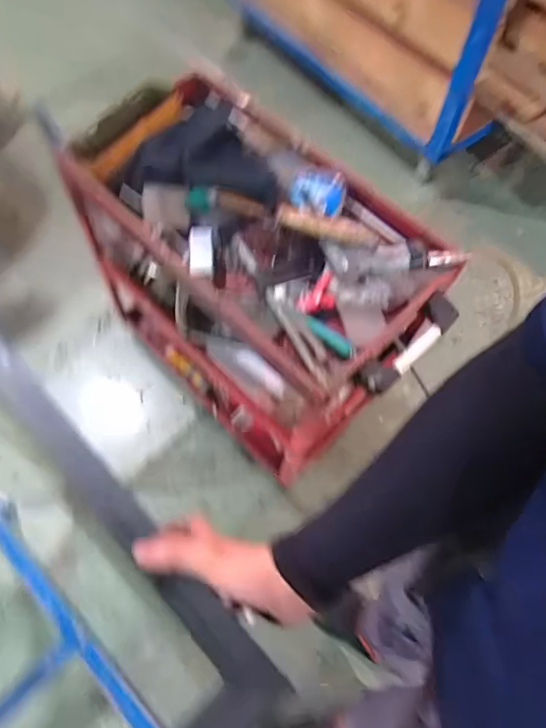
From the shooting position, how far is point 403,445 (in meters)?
0.404

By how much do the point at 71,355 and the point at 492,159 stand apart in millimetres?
1602

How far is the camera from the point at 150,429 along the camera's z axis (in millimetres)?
1416

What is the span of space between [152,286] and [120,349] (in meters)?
0.341

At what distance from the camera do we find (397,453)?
0.405 meters

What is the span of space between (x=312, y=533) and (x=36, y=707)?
1.110m

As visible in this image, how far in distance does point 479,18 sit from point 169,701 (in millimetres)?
1795

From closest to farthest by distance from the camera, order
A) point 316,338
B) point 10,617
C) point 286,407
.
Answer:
point 316,338 → point 286,407 → point 10,617

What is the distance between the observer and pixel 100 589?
1.310 metres

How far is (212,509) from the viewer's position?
1361 mm

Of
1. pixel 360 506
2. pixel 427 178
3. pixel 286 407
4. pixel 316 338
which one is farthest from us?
pixel 427 178

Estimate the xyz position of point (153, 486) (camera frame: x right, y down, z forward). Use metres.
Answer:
(-0.315, 0.323, 1.381)

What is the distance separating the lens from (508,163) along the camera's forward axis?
1893 mm

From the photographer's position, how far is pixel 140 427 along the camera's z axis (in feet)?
4.636

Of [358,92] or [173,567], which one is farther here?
[358,92]

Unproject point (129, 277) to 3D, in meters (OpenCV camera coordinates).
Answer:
(-0.336, -0.203, 1.205)

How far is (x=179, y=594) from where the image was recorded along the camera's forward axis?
42.1 cm

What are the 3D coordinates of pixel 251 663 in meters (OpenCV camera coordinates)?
(-0.017, 0.240, 0.430)

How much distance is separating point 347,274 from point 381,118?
5.121ft

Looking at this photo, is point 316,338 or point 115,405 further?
point 115,405

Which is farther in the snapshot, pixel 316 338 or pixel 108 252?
pixel 108 252

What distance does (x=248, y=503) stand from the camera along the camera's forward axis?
1388 mm

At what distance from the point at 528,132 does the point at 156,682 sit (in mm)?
1960
